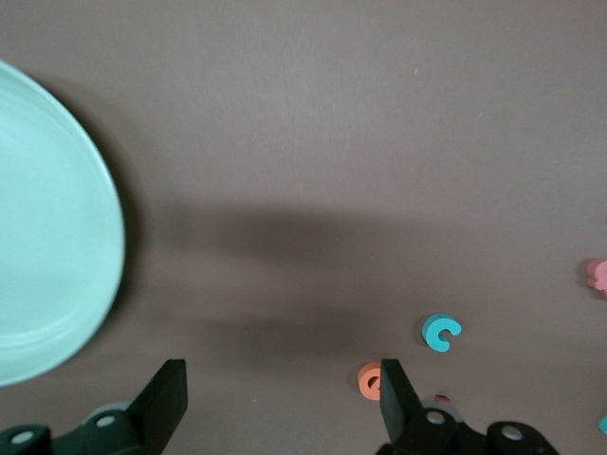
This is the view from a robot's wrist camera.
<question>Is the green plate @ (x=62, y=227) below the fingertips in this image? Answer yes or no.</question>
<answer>no</answer>
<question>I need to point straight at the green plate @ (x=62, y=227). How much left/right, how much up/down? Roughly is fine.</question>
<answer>left: 6 inches, up: 2 inches</answer>
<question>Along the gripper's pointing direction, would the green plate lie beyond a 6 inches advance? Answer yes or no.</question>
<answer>no</answer>
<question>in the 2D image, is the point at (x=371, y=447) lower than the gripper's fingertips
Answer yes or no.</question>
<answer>yes</answer>
